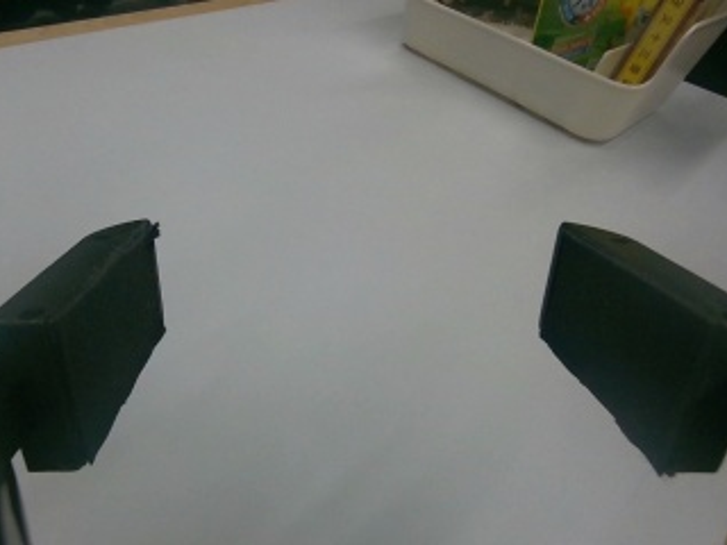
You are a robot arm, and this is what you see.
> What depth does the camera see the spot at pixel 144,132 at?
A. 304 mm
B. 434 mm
A.
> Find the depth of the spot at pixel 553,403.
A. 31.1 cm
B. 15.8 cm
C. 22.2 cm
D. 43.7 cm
C.
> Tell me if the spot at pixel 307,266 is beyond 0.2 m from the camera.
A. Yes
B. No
A.
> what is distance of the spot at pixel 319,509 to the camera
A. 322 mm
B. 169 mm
B.
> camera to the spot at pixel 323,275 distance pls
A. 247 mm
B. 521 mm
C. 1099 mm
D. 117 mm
A.
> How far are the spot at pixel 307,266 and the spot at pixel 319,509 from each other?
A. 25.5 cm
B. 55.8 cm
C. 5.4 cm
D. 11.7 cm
D.
